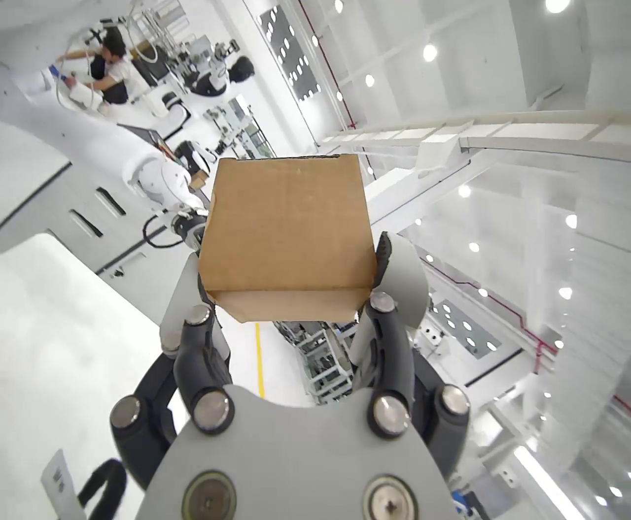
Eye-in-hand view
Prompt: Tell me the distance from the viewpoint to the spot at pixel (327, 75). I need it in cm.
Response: 560.4

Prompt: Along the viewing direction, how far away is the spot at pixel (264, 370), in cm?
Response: 267.5

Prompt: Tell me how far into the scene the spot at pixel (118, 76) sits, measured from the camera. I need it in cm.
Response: 192.2

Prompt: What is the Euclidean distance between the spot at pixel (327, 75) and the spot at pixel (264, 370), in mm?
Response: 6407

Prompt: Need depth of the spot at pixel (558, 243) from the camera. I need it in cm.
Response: 282.2

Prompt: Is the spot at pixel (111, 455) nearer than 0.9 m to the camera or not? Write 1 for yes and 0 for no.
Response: 1

